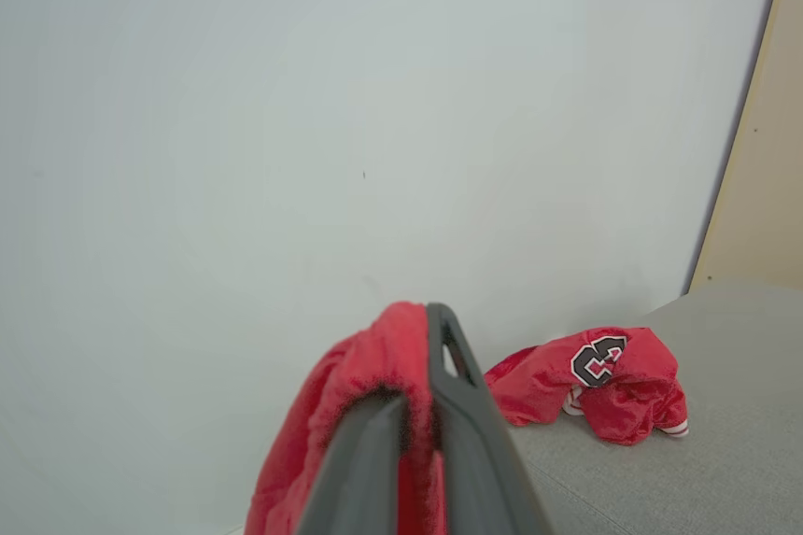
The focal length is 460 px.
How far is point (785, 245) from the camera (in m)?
1.321
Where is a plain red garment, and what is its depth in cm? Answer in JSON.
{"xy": [599, 373], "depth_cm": 50.5}
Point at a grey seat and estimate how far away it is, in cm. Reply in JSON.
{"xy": [740, 511], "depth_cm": 43.2}
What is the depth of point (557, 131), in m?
0.873
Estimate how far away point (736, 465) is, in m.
0.479
